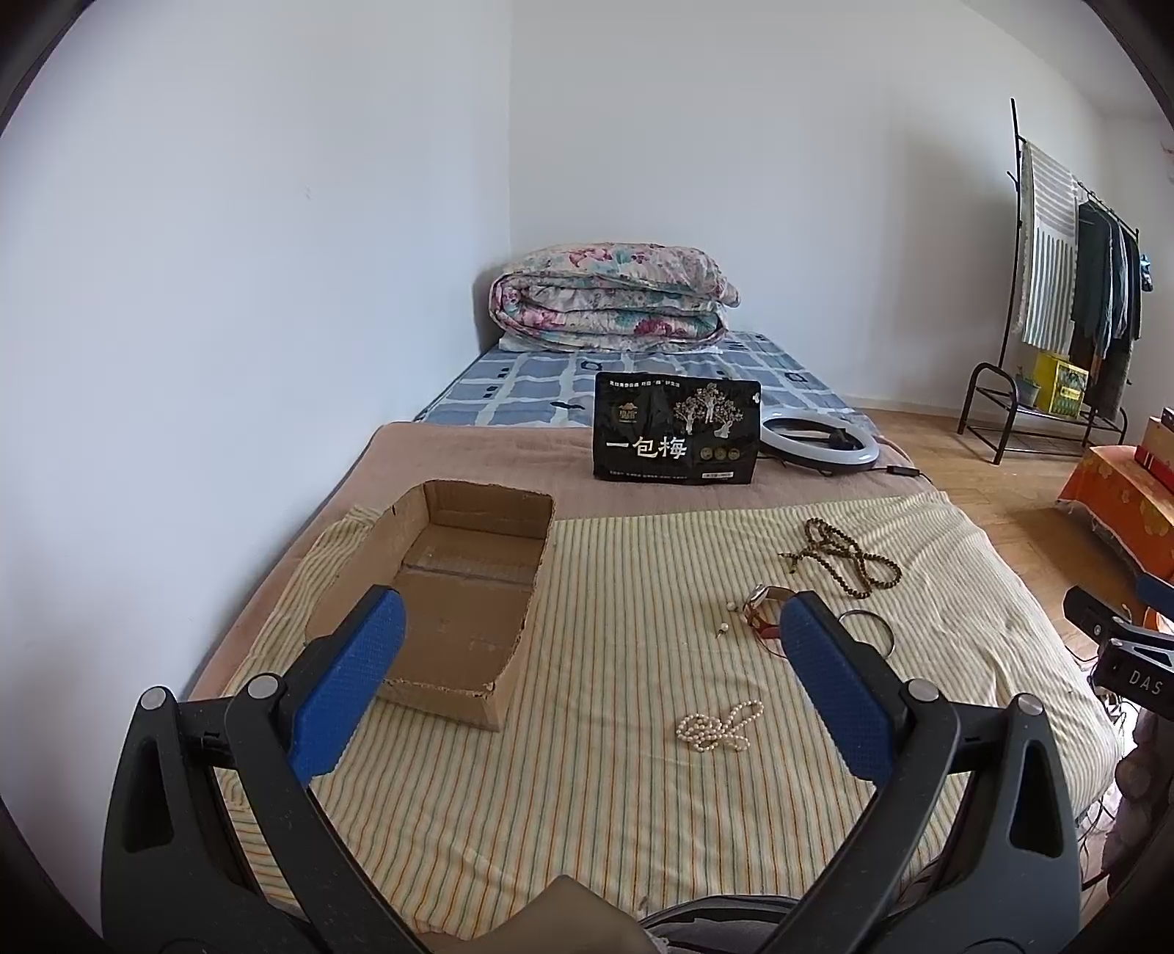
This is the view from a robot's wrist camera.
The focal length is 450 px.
The black snack bag at pixel (666, 428) reaches the cardboard box at pixel (458, 548) after moving, by the camera's directions, 252 mm left, 142 mm down and 133 mm back.
The black snack bag at pixel (666, 428), when compared with the striped cloth at pixel (462, 820) in the photo, sits on the right.
The answer for where the striped cloth at pixel (462, 820) is vertically in the image relative to the black snack bag at pixel (666, 428) is down.
